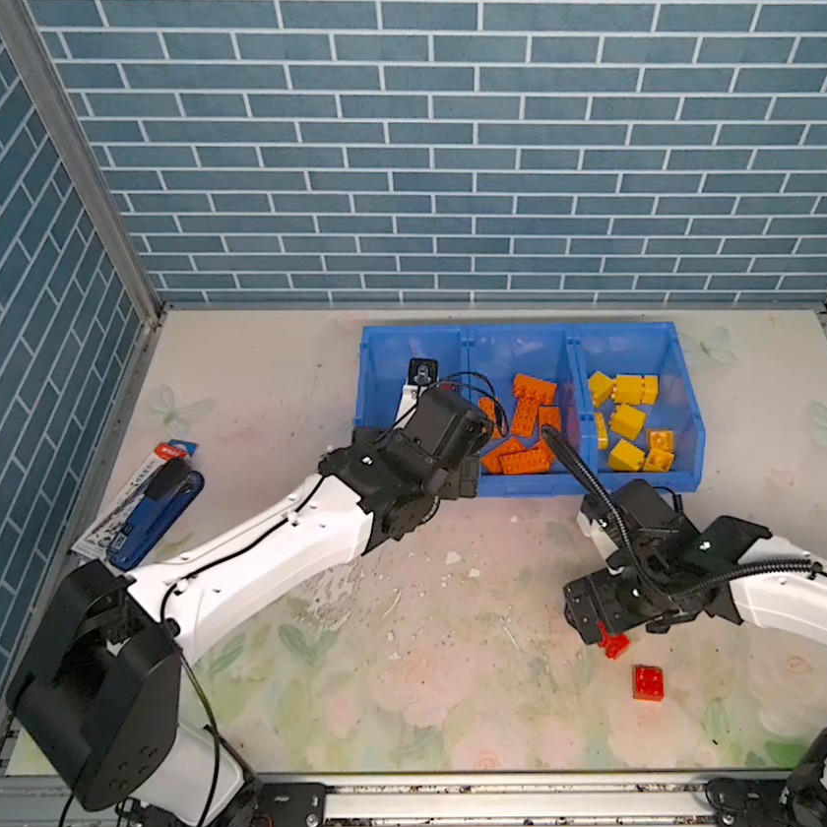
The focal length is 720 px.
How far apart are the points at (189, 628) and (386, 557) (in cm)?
51.8
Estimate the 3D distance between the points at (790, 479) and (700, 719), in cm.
37.5
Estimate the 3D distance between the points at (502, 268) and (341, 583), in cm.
57.8
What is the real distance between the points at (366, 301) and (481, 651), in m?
0.647
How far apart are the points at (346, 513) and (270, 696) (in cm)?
41.5
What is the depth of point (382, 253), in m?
1.204
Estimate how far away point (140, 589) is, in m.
0.458
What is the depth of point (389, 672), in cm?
86.3
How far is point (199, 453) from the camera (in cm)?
105.7
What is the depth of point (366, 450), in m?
0.628
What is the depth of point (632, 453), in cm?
102.5
